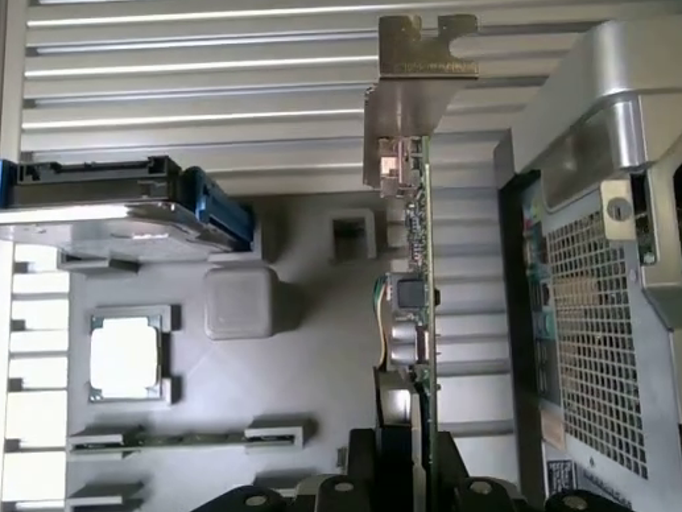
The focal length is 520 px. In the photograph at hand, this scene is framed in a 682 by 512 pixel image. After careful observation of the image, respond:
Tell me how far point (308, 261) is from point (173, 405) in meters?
0.129

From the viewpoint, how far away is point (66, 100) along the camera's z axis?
0.387m

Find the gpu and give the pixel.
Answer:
(414,268)

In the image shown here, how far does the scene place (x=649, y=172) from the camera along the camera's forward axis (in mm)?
199

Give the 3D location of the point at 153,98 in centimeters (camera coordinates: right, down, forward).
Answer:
(-13.7, -11.6, 38.2)

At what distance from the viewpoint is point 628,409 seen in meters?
0.209

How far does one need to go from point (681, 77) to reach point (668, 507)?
0.158m

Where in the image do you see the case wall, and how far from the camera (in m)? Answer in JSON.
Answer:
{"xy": [610, 256], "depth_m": 0.218}

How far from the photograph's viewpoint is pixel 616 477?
221 mm

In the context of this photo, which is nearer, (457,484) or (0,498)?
(457,484)

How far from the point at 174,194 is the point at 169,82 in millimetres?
203

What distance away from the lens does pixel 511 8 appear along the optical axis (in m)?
0.373

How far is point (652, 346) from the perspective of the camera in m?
0.188

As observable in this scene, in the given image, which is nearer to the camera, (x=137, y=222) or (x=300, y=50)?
(x=137, y=222)

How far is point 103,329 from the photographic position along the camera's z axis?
1.121ft

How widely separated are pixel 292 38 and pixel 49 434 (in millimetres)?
325

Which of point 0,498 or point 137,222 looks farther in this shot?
point 0,498

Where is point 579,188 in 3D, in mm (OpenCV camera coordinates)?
(117, -33, 250)

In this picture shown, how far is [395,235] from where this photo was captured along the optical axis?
0.358 m
